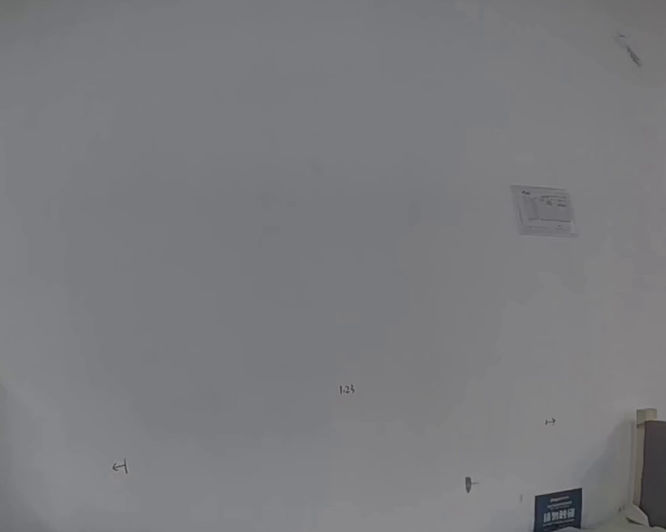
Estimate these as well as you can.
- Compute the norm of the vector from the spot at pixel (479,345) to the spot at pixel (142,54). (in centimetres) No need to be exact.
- 145 cm
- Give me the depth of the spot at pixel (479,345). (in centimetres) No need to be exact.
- 120 cm
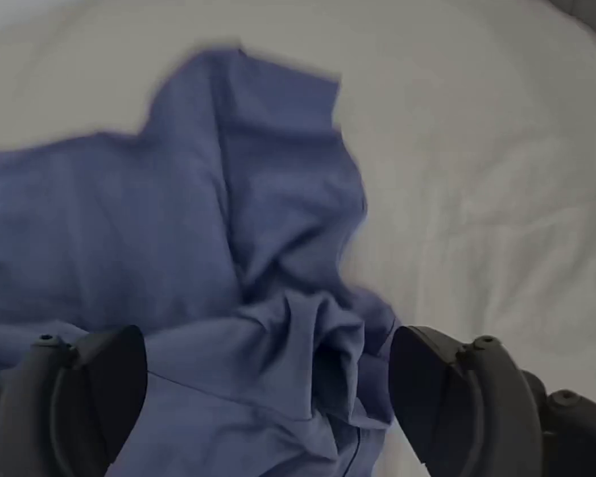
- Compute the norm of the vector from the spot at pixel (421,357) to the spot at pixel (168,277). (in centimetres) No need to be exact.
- 16 cm
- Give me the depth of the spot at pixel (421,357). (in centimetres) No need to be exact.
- 10 cm
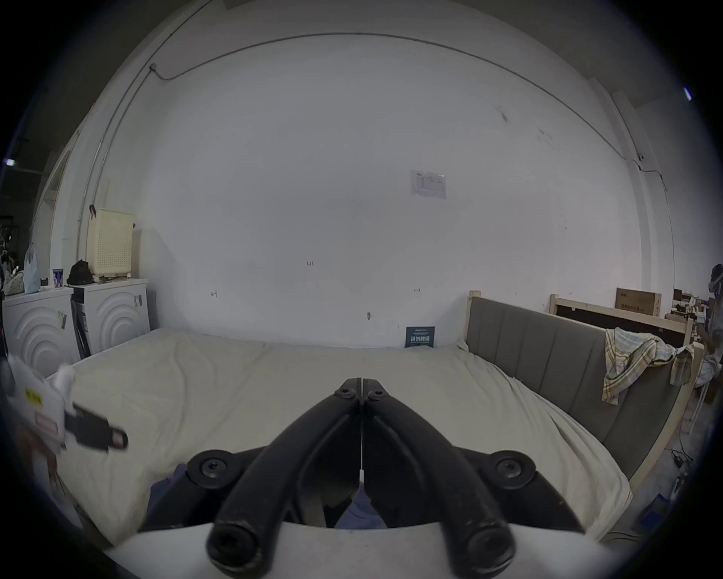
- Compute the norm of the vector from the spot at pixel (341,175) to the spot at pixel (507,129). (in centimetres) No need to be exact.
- 142 cm
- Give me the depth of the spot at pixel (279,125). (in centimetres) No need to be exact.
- 107 cm
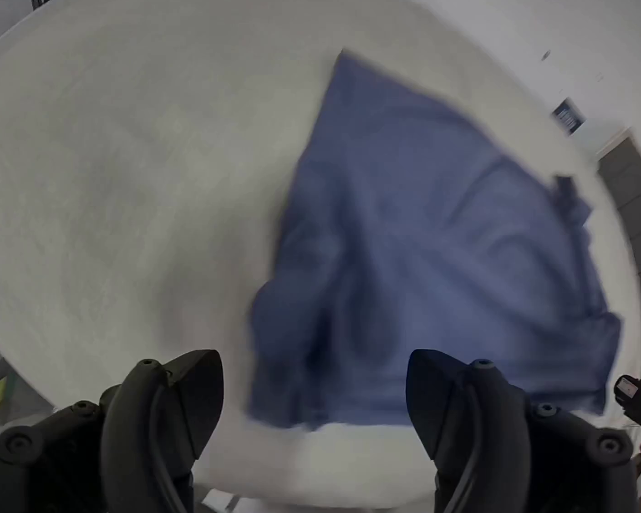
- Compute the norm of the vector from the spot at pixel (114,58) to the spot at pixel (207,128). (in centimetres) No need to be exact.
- 16 cm
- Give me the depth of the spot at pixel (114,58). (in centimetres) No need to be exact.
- 15 cm
